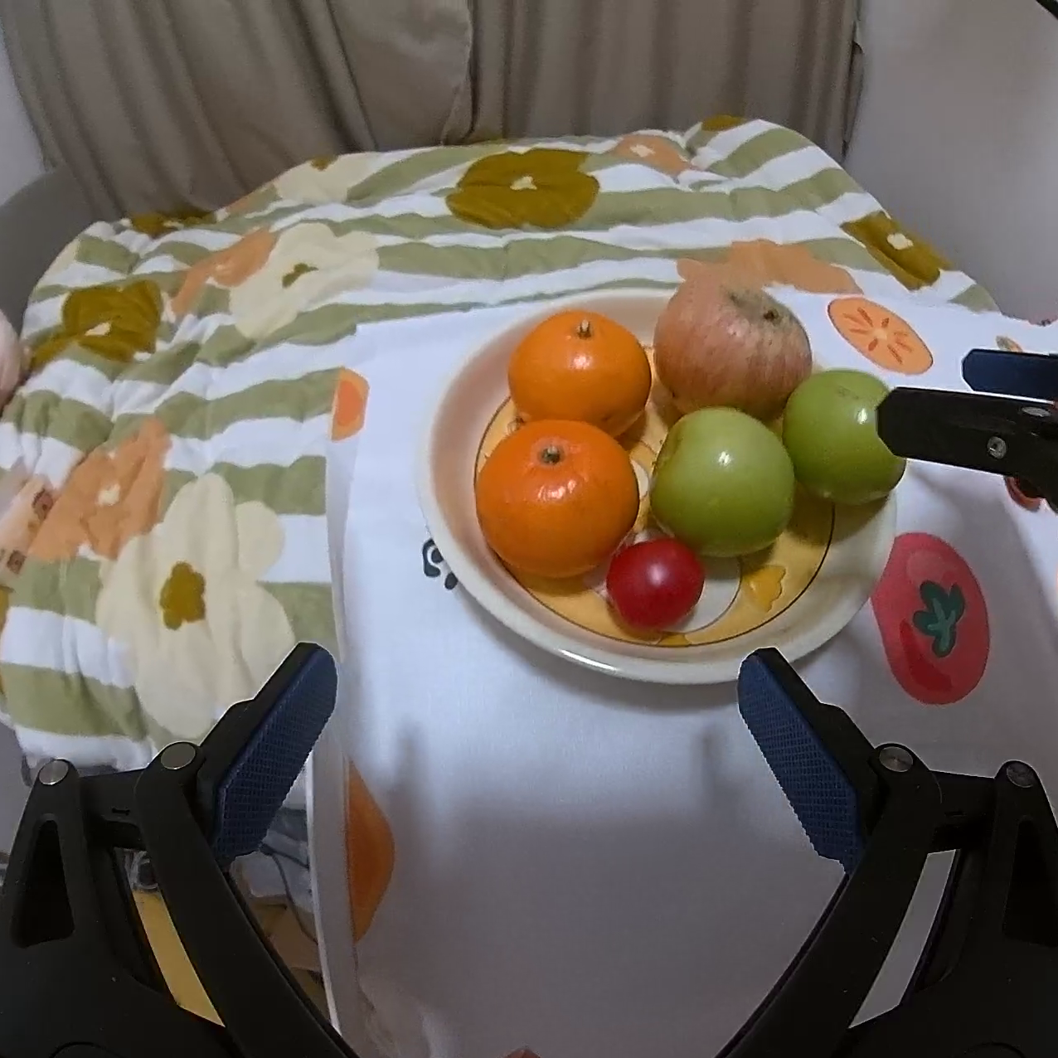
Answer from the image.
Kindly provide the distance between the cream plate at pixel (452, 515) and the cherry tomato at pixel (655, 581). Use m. 0.076 m
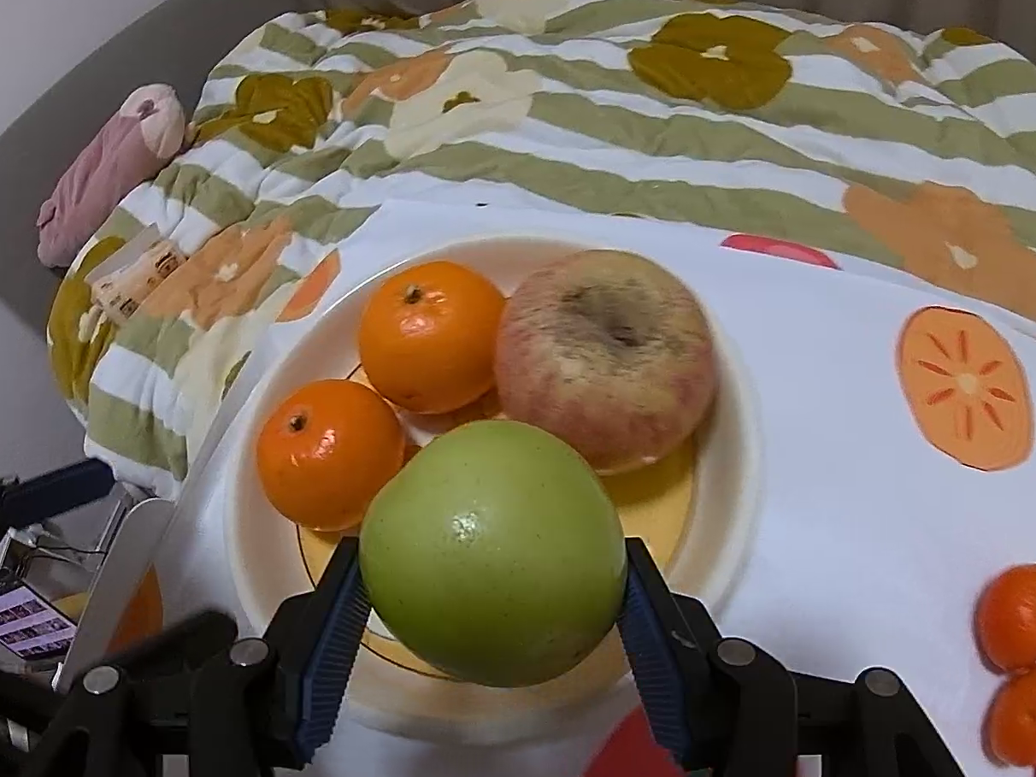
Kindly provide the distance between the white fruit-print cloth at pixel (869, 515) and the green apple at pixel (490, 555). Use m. 0.152 m
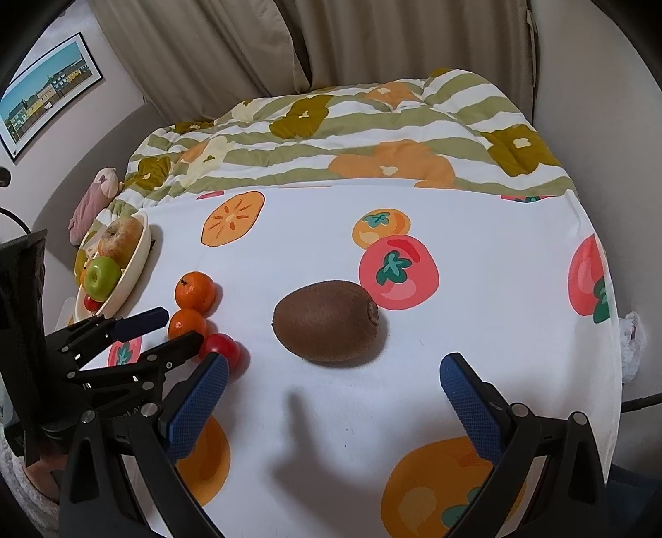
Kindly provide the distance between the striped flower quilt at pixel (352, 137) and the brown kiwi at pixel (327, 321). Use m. 0.623 m
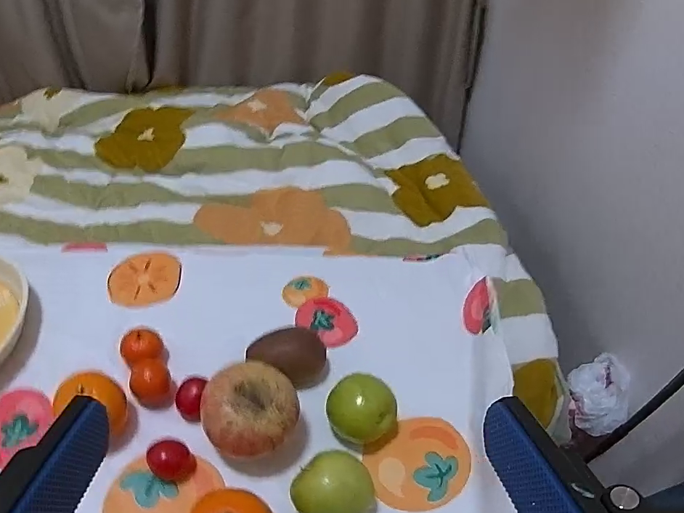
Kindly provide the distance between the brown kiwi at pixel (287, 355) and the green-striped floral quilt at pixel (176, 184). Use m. 0.656 m
